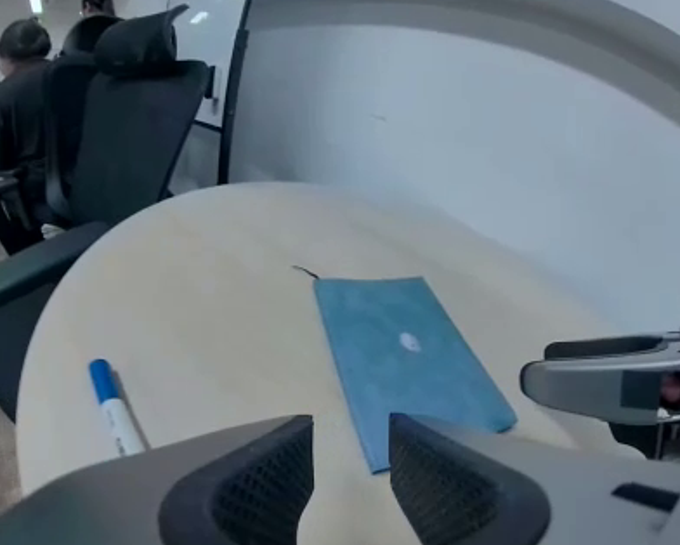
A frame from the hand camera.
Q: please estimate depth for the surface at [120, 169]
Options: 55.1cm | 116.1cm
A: 55.1cm
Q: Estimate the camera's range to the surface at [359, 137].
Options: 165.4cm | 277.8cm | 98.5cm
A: 98.5cm
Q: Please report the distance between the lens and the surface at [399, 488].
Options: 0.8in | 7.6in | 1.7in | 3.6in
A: 3.6in
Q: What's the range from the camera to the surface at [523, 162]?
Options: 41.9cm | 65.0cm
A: 65.0cm
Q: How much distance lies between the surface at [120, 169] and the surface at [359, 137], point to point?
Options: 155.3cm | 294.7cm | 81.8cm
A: 81.8cm
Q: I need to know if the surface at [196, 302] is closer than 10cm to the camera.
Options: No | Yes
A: No
